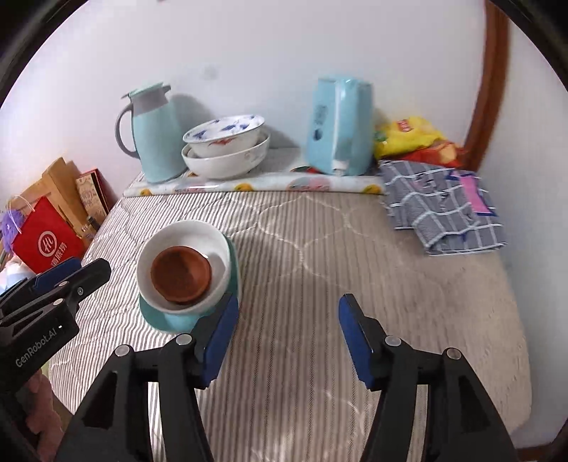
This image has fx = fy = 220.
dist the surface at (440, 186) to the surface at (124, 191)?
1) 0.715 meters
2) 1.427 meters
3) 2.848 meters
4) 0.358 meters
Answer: 1
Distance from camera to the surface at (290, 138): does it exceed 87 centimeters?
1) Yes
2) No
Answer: 2
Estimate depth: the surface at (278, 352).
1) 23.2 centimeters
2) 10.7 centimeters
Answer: 1
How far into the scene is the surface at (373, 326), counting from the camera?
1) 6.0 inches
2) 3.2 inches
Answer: 2
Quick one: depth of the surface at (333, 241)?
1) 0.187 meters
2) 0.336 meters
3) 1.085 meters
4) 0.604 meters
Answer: 2
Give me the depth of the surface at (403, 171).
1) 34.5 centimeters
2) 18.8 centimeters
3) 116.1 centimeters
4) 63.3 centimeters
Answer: 1
